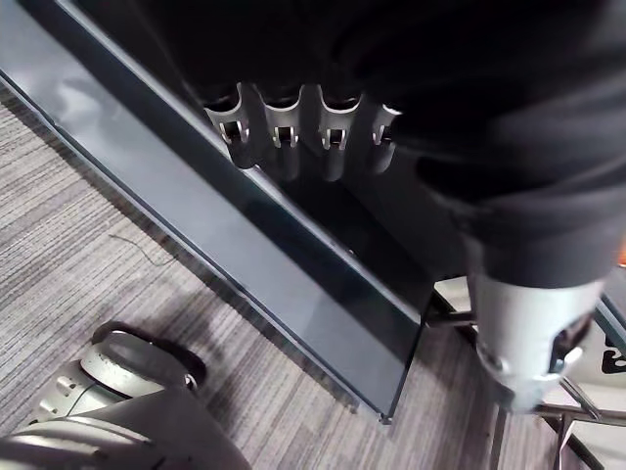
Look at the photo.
(1) Roughly how far is the spot at (380, 334) from the spot at (78, 147) in the actual scene? Reply in plain English.
Solution: roughly 23.4 inches
(2) Depth check: which is nearer the camera, the spot at (220, 325) or the spot at (601, 119)? Reply in plain English.
Solution: The spot at (601, 119), by the look of it.
(3) Estimate how far from the lens the spot at (78, 147) is. Reply in plain English.
Solution: Maybe 17.1 inches.
(4) Not the pixel distance, the real one: how far is the spot at (119, 237) from the spot at (220, 325)? Reply in plain English.
Solution: Looks like 9.6 inches.
(5) How far from the camera would you say the spot at (119, 237) is? Reply in plain English.
Solution: Its depth is about 21.0 inches.
(6) What's the camera depth reading for the spot at (380, 334)? Reply in plain English.
Solution: It's roughly 23.5 inches from the lens.
